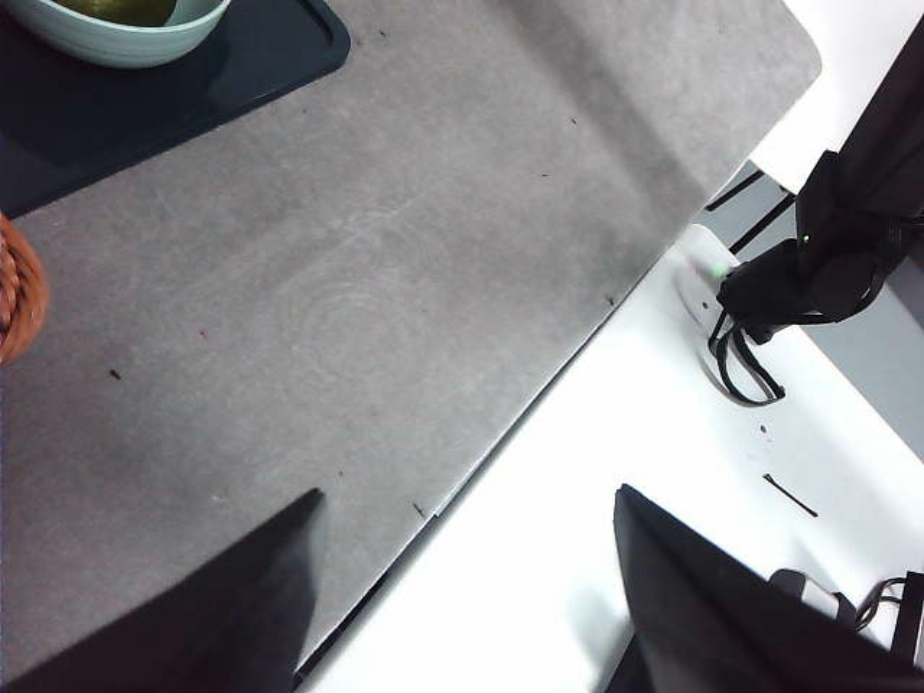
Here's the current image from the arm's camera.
Straight-line range from the fingertips to the bowl at pixel (x=116, y=36): 13 in.
